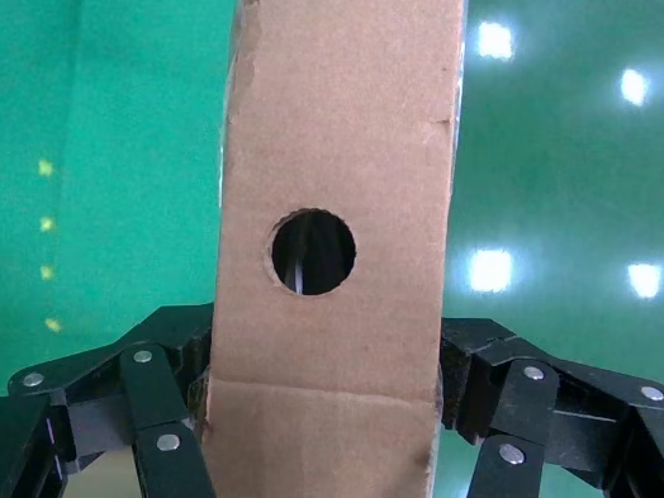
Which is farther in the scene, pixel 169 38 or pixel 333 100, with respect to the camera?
pixel 169 38

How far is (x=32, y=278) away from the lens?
19.79 inches

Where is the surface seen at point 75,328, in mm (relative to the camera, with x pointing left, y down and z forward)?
(251, 78, 516)

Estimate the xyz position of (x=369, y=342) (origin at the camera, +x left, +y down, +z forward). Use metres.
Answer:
(-0.008, 0.020, 0.117)

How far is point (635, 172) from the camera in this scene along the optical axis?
0.788 metres

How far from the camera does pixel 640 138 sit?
0.797 meters

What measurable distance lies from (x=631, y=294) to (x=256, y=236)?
0.770 m

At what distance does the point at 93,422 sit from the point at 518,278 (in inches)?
26.22

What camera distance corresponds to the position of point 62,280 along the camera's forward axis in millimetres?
516

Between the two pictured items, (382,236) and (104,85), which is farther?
(104,85)

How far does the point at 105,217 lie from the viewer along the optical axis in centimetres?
54.5

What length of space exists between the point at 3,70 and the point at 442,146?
55.2 cm

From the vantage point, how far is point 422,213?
0.118 m

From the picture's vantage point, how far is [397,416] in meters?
0.116

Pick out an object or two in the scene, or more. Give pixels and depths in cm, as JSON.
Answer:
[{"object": "cardboard box", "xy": [331, 153], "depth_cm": 11.8}]

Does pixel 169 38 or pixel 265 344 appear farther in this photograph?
pixel 169 38

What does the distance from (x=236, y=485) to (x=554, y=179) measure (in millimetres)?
708

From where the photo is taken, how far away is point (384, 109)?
11.9cm
